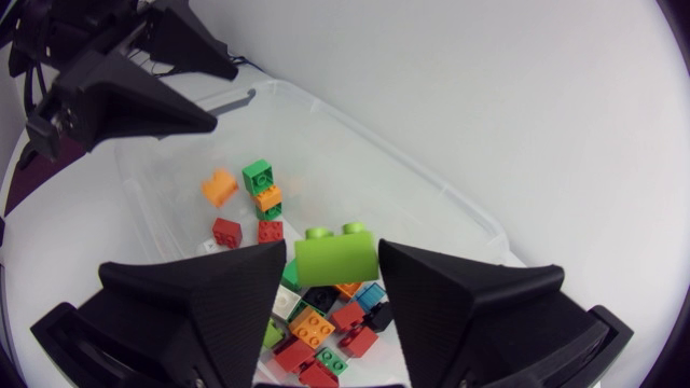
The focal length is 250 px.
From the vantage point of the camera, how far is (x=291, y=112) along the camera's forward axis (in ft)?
0.817

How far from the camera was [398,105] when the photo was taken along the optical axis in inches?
17.65

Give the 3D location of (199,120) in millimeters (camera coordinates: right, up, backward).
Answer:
(-72, 33, -114)

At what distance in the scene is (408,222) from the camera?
0.202 m

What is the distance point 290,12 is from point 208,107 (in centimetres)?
48.0

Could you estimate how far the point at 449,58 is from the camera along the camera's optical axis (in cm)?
33.6

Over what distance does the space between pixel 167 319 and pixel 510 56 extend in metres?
0.431

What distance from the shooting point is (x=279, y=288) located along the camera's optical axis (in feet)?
0.788

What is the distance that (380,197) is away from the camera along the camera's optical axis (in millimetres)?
213

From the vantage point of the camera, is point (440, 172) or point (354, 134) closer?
point (354, 134)

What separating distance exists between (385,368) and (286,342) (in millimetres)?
121

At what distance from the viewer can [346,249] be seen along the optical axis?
0.322 ft

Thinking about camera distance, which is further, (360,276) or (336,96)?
(336,96)

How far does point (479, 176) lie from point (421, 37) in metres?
0.265

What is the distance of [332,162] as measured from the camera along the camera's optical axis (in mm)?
236

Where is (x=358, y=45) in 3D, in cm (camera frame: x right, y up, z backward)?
(4.7, 27.7, -44.5)

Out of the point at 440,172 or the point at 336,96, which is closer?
the point at 440,172

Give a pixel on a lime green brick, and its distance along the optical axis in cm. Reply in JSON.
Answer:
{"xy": [336, 259], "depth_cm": 9.8}
